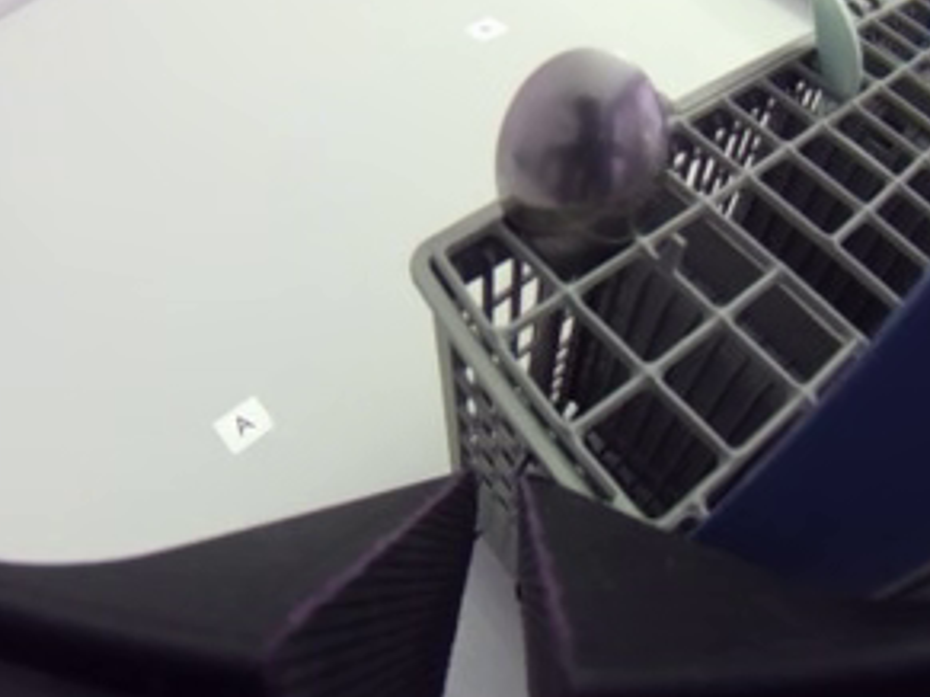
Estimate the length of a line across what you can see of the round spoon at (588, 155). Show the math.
Physical size ≈ 3.1 cm
Endpoints: (508, 102), (649, 196)
Size in pixels = √((649 - 508)² + (196 - 102)²) = 169 px
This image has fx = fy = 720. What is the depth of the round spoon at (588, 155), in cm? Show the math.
Distance from the camera = focal length · physical size / size in pixels = 720 · 3.1 / 169 = 13.2 cm
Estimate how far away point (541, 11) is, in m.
0.371
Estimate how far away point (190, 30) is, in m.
0.346
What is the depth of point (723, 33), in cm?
37.4
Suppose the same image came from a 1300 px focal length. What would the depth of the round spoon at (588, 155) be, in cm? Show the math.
Distance from the camera = focal length · physical size / size in pixels = 1300 · 3.1 / 169 = 23.8 cm
